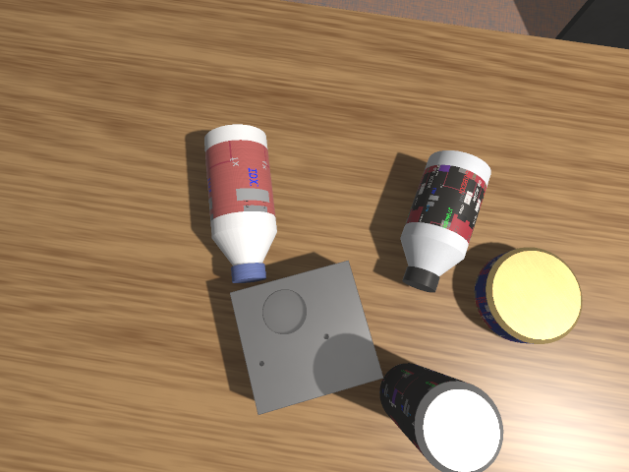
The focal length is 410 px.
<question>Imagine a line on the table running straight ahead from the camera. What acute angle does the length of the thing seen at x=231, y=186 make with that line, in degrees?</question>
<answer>10°</answer>
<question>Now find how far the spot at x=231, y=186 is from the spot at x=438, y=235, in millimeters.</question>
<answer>181 millimetres</answer>
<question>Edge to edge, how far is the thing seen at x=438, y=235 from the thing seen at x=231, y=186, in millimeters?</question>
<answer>113 millimetres</answer>
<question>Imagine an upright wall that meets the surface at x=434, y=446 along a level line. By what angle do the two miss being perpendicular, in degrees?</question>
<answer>1°</answer>
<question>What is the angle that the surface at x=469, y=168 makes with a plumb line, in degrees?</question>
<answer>84°</answer>
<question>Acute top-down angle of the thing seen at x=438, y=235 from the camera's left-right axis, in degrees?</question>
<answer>68°</answer>
